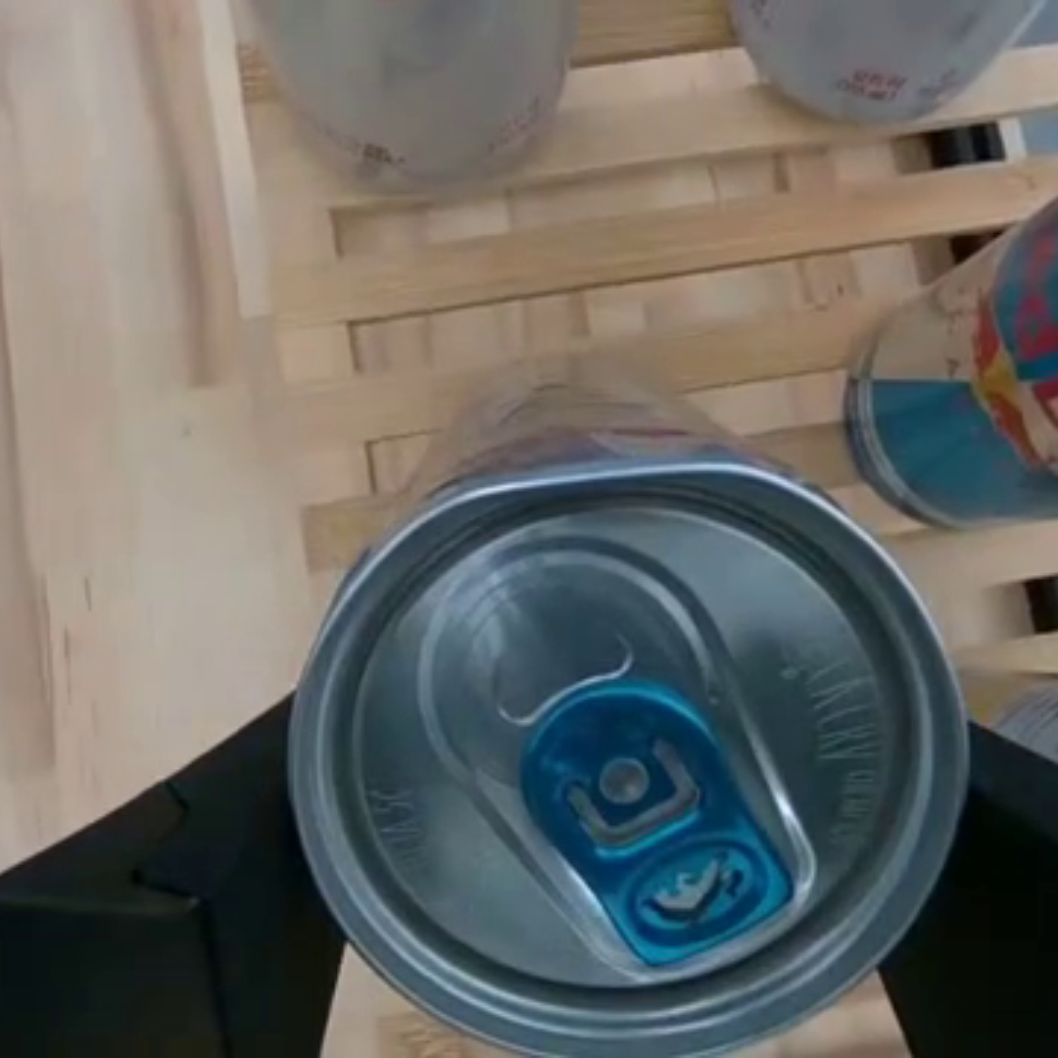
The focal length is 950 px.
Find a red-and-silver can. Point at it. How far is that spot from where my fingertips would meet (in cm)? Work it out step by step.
Where the fingertips would meet: at (605, 696), depth: about 10.9 cm
Red-and-silver can: at (418, 77), depth: about 16.9 cm
Forward = object depth - fingertip depth = 16.9 - 10.9 = 6.0 cm
Right of the fingertips: about -2.7 cm
Down from the fingertips: about -10.0 cm
Total distance = sqrt(forward^2 + right^2 + down^2) = sqrt(6.0^2 + (-2.7)^2 + (-10.0)^2) = 12.0 cm
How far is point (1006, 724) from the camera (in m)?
0.172
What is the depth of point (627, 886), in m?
0.075
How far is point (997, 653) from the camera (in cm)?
21.0
